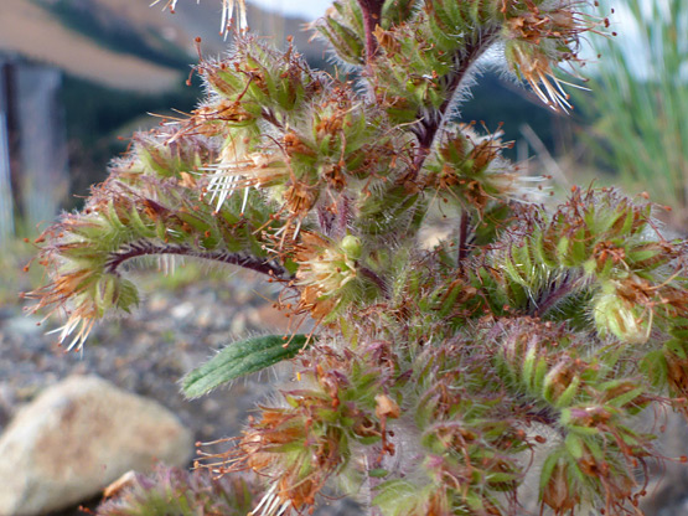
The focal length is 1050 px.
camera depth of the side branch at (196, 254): 13.5 cm
